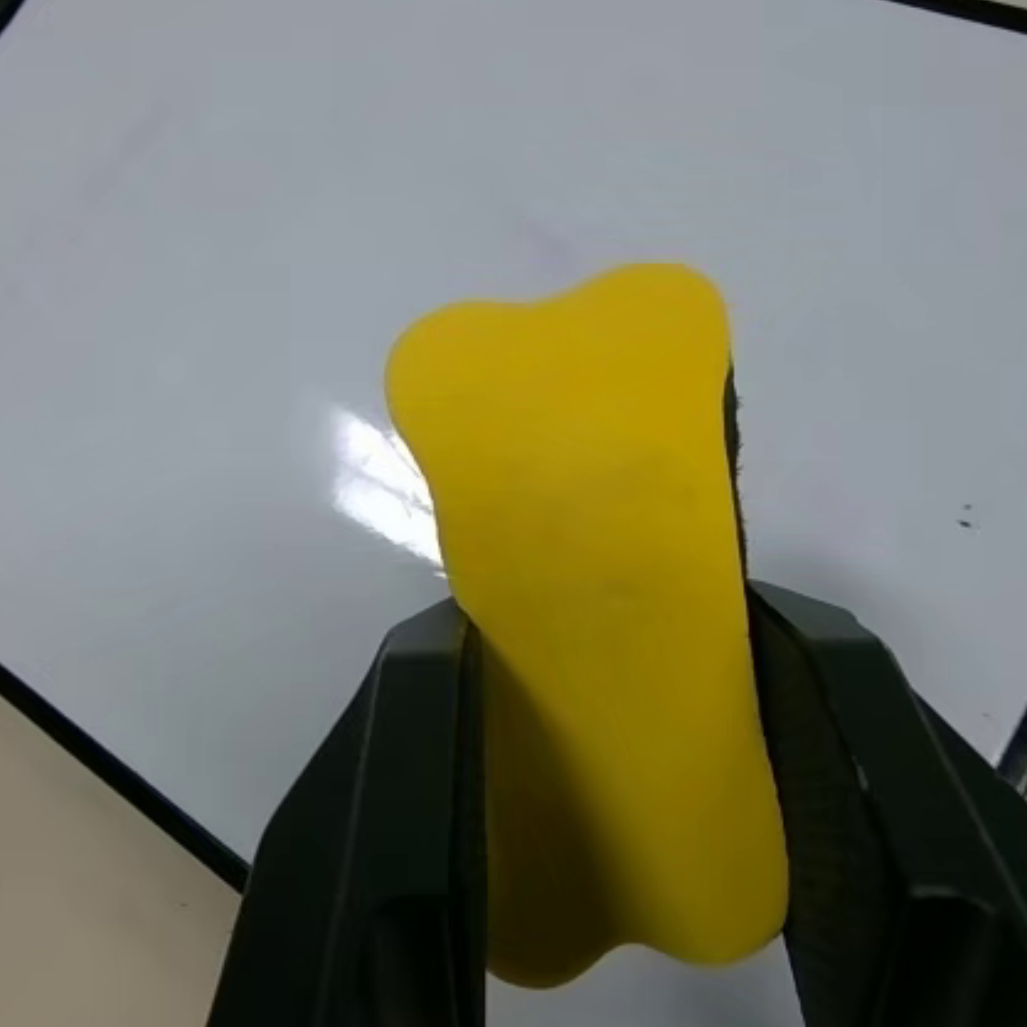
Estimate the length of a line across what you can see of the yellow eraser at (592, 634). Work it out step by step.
Real span: about 6.0 cm
Opposite edges: (549, 298), (632, 941)
Span in the image = sqrt((632 - 549)^2 + (941 - 298)^2) = 648 px
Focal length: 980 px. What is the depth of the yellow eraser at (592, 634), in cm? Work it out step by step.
Depth = focal length * real span / span in the image = 980 * 6.0 / 648 = 9.1 cm
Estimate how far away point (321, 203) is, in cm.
16.7
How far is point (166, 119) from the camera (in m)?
0.18
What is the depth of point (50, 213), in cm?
18.8
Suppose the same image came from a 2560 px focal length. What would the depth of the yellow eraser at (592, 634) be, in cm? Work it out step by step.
Depth = focal length * real span / span in the image = 2560 * 6.0 / 648 = 23.7 cm
